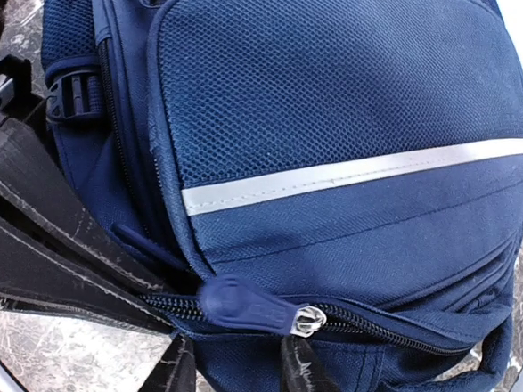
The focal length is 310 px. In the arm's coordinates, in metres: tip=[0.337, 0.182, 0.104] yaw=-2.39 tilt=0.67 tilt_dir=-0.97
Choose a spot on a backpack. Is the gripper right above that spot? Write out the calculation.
Backpack: pixel (306, 149)
Spot straight below the gripper: (238, 349)
Error right in the picture ~ 0.025 m
Error up in the picture ~ 0.069 m
Picture right, in the arm's axes = (cos(yaw), sin(yaw)) = (cos(-2.39), sin(-2.39)) = (-0.731, -0.683)
Picture up, in the arm's axes = (-sin(yaw), cos(yaw)) = (0.683, -0.731)
Move = error right * picture right + error up * picture up = 0.025 * (-0.731, -0.683) + 0.069 * (0.683, -0.731) = (0.029, -0.068) m
New position = tip + move = (0.337, 0.182) + (0.029, -0.068) = (0.366, 0.114) m
Distance to move = sqrt(0.029**2 + (-0.068)**2) = 0.074 m
Lined up (within 0.02 m)? 0.074 >= 0.02, so no
